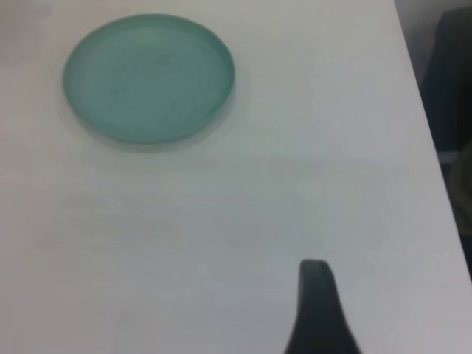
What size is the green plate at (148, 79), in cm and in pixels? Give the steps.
True span ≈ 20.4 cm
Edges: (64, 78), (233, 78)
Span in pixels = 233 − 64 = 169 px
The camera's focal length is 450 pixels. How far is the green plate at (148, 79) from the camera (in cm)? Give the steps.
Distance from the camera = focal length × true span / span in pixels = 450 × 20.4 / 169 = 54.3 cm
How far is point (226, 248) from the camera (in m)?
0.455
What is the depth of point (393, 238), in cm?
46.9
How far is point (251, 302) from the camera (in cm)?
42.9
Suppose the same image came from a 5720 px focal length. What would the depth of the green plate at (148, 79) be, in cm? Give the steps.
Distance from the camera = focal length × true span / span in pixels = 5720 × 20.4 / 169 = 690.5 cm
